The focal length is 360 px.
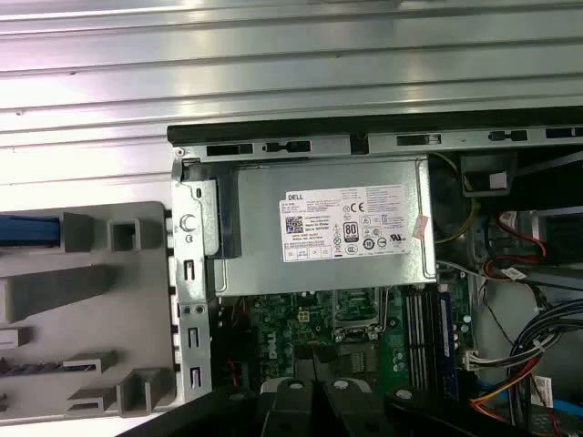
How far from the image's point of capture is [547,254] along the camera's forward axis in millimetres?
290

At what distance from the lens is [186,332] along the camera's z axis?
20.2 cm

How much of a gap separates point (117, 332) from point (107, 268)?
6.6cm

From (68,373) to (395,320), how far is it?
317mm

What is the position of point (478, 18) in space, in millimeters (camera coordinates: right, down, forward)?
(206, -225, 390)

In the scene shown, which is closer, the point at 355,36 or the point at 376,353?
the point at 376,353

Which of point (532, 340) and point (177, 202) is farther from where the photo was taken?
point (532, 340)

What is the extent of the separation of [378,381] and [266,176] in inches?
9.93

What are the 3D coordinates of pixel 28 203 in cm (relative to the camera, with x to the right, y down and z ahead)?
(-27.2, -2.1, 37.2)

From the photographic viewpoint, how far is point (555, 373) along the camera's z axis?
38.3 centimetres

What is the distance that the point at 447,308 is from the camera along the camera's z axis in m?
0.34

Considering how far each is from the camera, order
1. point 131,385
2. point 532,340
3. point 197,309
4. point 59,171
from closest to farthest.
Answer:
point 197,309, point 532,340, point 131,385, point 59,171

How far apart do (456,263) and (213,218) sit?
0.27 metres

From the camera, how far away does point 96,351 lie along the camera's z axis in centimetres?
36.0

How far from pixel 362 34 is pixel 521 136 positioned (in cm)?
23.7

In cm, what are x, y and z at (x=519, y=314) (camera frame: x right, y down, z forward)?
(24.5, 9.7, 38.1)

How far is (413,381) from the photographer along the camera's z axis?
1.167 feet

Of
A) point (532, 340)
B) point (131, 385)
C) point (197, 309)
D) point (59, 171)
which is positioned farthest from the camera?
point (59, 171)

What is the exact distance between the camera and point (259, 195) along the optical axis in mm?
220

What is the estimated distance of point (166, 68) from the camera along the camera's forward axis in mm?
381

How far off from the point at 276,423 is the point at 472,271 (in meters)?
0.33

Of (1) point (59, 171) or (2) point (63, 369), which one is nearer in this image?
(2) point (63, 369)

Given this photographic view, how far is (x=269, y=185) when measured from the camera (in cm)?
22.0
